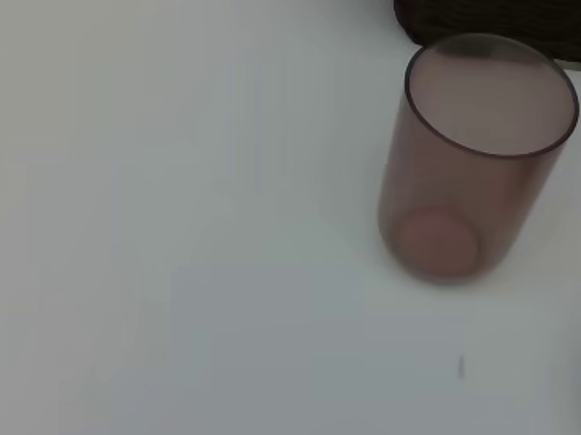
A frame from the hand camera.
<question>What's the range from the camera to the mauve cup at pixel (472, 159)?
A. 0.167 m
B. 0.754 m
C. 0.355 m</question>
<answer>C.</answer>
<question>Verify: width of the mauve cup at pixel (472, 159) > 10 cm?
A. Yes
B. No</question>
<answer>B.</answer>
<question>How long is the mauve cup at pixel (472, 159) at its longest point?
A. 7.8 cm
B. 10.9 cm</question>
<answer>B.</answer>
